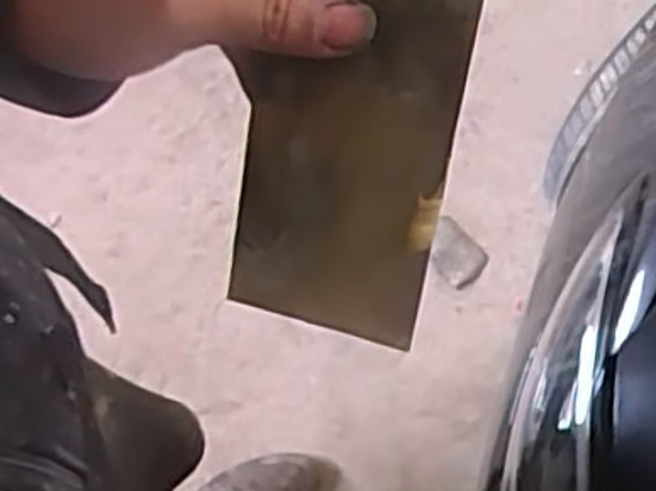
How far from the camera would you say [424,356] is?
1.548 m

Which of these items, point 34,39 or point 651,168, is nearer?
point 34,39

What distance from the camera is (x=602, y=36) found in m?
1.748

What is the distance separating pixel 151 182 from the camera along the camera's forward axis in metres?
1.724

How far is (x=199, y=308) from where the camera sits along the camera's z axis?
162.9 cm

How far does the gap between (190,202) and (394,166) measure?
1370 mm

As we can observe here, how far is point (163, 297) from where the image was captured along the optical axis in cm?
163.7

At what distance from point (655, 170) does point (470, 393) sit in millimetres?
800

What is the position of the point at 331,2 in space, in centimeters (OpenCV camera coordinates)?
(0.2, -8.2, 34.4)

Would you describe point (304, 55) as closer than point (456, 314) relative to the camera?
Yes

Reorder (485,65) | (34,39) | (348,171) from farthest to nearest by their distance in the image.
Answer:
(485,65)
(348,171)
(34,39)

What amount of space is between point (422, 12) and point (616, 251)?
442 mm

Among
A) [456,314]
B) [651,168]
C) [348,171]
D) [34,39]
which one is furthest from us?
[456,314]

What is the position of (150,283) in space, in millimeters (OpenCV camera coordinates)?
(-265, 58, 1643)

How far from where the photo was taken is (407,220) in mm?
375

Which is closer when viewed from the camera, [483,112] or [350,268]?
[350,268]

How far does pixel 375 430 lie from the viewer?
1526 millimetres

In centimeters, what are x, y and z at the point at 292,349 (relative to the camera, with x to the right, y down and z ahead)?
(-4.7, 15.8, 158.0)

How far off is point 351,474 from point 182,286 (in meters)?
0.402

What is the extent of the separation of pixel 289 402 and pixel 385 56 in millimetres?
1243

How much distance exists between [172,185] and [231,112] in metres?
0.167

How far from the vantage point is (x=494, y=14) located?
177.7cm

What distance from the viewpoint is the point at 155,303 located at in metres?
1.628
